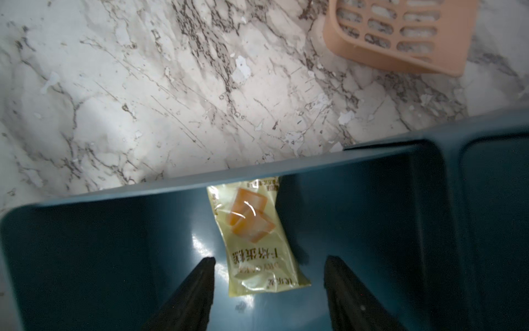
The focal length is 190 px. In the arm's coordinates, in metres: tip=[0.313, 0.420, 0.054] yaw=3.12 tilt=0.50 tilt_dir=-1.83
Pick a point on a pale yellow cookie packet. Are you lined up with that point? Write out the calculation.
Pale yellow cookie packet: at (252, 229)
Going straight down, the gripper lands at: (264, 258)
Offset right in the image ≈ -0.007 m
Offset up in the image ≈ 0.016 m
Image right, in the arm's axes = (cos(yaw), sin(yaw)) = (cos(3.12), sin(3.12)) = (-1.000, 0.022)
Image up, in the arm's axes = (-sin(yaw), cos(yaw)) = (-0.022, -1.000)
Move = offset right * image right + offset up * image up = -0.007 * (-1.000, 0.022) + 0.016 * (-0.022, -1.000) = (0.007, -0.016) m
New position = tip + move = (0.313, 0.420) + (0.007, -0.016) = (0.320, 0.404) m
Distance to move = sqrt(0.007^2 + (-0.016)^2) = 0.017 m
Lined up (within 0.02 m)? 0.017 < 0.02, so yes
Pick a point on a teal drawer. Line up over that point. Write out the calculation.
Teal drawer: at (85, 244)
Going straight down, the gripper lands at: (264, 258)
Offset right in the image ≈ -0.081 m
Offset up in the image ≈ 0.016 m
Image right, in the arm's axes = (cos(yaw), sin(yaw)) = (cos(3.12), sin(3.12)) = (-1.000, 0.022)
Image up, in the arm's axes = (-sin(yaw), cos(yaw)) = (-0.022, -1.000)
Move = offset right * image right + offset up * image up = -0.081 * (-1.000, 0.022) + 0.016 * (-0.022, -1.000) = (0.081, -0.018) m
New position = tip + move = (0.313, 0.420) + (0.081, -0.018) = (0.394, 0.402) m
Distance to move = sqrt(0.081^2 + (-0.018)^2) = 0.083 m
Lined up already (within 0.02 m)? 0.083 >= 0.02, so no
